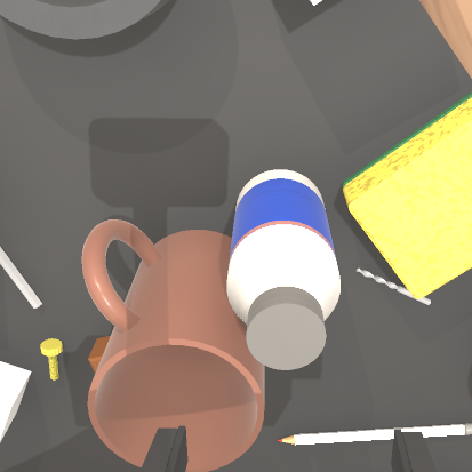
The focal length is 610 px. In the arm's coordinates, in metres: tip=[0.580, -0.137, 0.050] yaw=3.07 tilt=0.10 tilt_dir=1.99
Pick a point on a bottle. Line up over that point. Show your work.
Bottle: at (282, 269)
Spot straight below the gripper: (284, 320)
Gap right in the image: about -0.001 m
Gap up in the image: about 0.010 m
Image right, in the arm's axes = (cos(yaw), sin(yaw)) = (cos(3.07), sin(3.07)) = (-0.997, 0.072)
Image up, in the arm's axes = (-sin(yaw), cos(yaw)) = (-0.072, -0.997)
Move = gap right * image right + gap up * image up = -0.001 * (-0.997, 0.072) + 0.010 * (-0.072, -0.997) = (0.000, -0.010) m
Goal = tip + move = (0.580, -0.137) + (0.000, -0.010) = (0.580, -0.147) m
Distance to move = sqrt(0.000^2 + (-0.010)^2) = 0.010 m
Lined up to begin with (within 0.02 m)? 0.010 < 0.02, so yes
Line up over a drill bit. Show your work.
Drill bit: at (393, 286)
Spot straight below the gripper: (284, 320)
Gap right in the image: about 0.068 m
Gap up in the image: about -0.053 m (measured in the arm's xy plane; from this camera angle, the point appears above the landing spot)
Image right, in the arm's axes = (cos(yaw), sin(yaw)) = (cos(3.07), sin(3.07)) = (-0.997, 0.072)
Image up, in the arm's axes = (-sin(yaw), cos(yaw)) = (-0.072, -0.997)
Move = gap right * image right + gap up * image up = 0.068 * (-0.997, 0.072) + (-0.053) * (-0.072, -0.997) = (-0.064, 0.058) m
Goal = tip + move = (0.580, -0.137) + (-0.064, 0.058) = (0.516, -0.079) m
Distance to move = sqrt((-0.064)^2 + 0.058^2) = 0.086 m
Lined up to begin with (within 0.02 m)? 0.086 >= 0.02, so no
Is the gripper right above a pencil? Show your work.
Pencil: at (383, 433)
Spot straight below the gripper: (284, 320)
Gap right in the image: about 0.071 m
Gap up in the image: about -0.165 m
Image right, in the arm's axes = (cos(yaw), sin(yaw)) = (cos(3.07), sin(3.07)) = (-0.997, 0.072)
Image up, in the arm's axes = (-sin(yaw), cos(yaw)) = (-0.072, -0.997)
Move = gap right * image right + gap up * image up = 0.071 * (-0.997, 0.072) + (-0.165) * (-0.072, -0.997) = (-0.059, 0.170) m
Goal = tip + move = (0.580, -0.137) + (-0.059, 0.170) = (0.521, 0.033) m
Distance to move = sqrt((-0.059)^2 + 0.170^2) = 0.180 m
Lined up (within 0.02 m)? 0.180 >= 0.02, so no
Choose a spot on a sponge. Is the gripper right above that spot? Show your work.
Sponge: at (470, 182)
Spot straight below the gripper: (284, 320)
Gap right in the image: about 0.093 m
Gap up in the image: about 0.023 m
Image right, in the arm's axes = (cos(yaw), sin(yaw)) = (cos(3.07), sin(3.07)) = (-0.997, 0.072)
Image up, in the arm's axes = (-sin(yaw), cos(yaw)) = (-0.072, -0.997)
Move = gap right * image right + gap up * image up = 0.093 * (-0.997, 0.072) + 0.023 * (-0.072, -0.997) = (-0.094, -0.016) m
Goal = tip + move = (0.580, -0.137) + (-0.094, -0.016) = (0.486, -0.153) m
Distance to move = sqrt((-0.094)^2 + (-0.016)^2) = 0.095 m
Lined up (within 0.02 m)? 0.095 >= 0.02, so no
